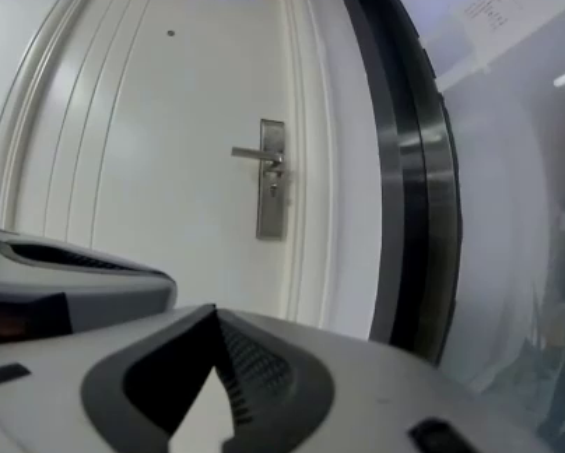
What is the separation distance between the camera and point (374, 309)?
0.652 metres

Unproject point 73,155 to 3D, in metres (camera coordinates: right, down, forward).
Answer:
(-0.528, -0.175, 0.349)

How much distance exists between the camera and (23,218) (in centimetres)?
29.0

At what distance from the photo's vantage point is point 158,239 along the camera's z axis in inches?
17.55

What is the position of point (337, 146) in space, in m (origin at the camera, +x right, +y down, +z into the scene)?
(0.162, -0.220, 0.584)

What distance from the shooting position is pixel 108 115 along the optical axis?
15.04 inches

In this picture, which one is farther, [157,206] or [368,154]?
[368,154]

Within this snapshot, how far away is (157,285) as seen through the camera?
83 millimetres

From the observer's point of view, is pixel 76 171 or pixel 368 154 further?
pixel 368 154

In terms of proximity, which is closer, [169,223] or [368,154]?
[169,223]

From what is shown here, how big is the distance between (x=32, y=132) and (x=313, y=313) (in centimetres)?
95.0

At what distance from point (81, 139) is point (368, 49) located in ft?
3.250

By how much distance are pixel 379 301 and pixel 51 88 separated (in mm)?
1197

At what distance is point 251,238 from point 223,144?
0.255 m

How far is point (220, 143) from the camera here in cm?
50.2

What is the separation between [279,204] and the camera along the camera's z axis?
1.817 ft

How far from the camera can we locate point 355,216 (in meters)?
0.614

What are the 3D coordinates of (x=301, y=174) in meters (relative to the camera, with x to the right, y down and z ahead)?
(0.052, -0.135, 0.554)

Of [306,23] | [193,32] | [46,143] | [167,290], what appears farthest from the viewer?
[306,23]

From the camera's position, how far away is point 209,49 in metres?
0.484

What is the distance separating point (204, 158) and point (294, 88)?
1.114 ft

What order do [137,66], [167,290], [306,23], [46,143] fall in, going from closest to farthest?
[167,290] → [46,143] → [137,66] → [306,23]

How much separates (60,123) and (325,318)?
909 millimetres
